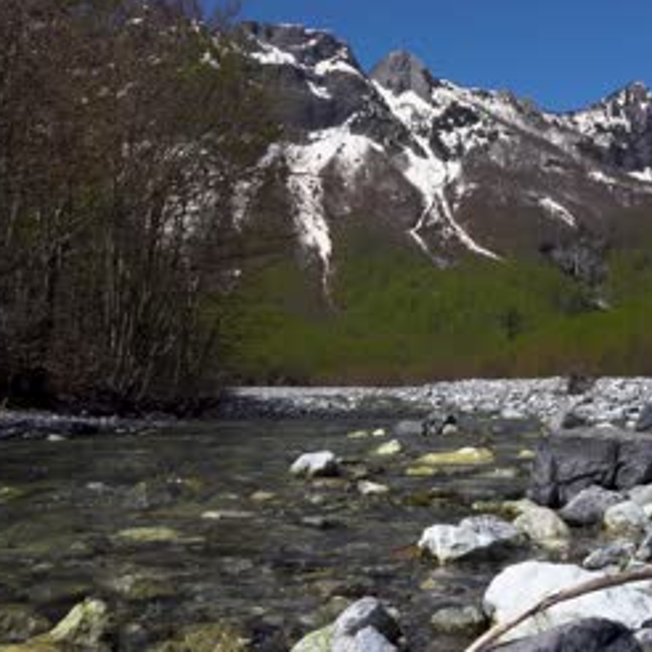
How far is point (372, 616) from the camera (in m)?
4.375
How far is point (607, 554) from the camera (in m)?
5.730
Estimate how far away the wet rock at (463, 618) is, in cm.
475.4
